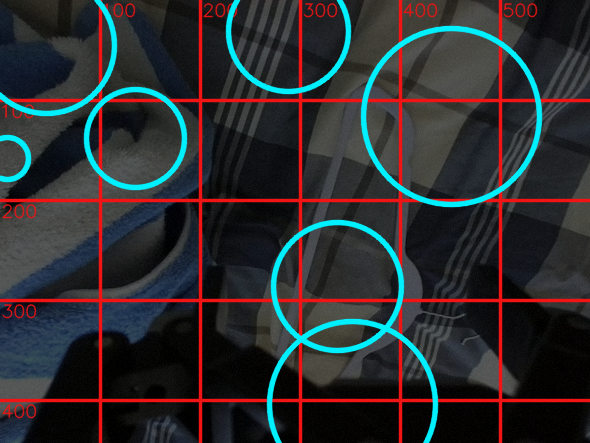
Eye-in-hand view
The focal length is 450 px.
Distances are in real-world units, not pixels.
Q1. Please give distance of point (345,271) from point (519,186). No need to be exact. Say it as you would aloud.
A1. one hundred ninety-one millimetres

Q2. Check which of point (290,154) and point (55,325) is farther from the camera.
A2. point (290,154)

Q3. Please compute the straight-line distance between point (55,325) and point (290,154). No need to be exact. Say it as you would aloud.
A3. two hundred forty millimetres

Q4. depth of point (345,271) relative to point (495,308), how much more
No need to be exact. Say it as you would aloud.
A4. three hundred twenty-eight millimetres

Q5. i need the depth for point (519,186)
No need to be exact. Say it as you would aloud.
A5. four hundred sixty-four millimetres

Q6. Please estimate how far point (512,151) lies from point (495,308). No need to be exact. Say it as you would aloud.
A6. three hundred forty-five millimetres

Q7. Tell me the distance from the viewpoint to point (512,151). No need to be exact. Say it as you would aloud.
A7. four hundred forty-four millimetres

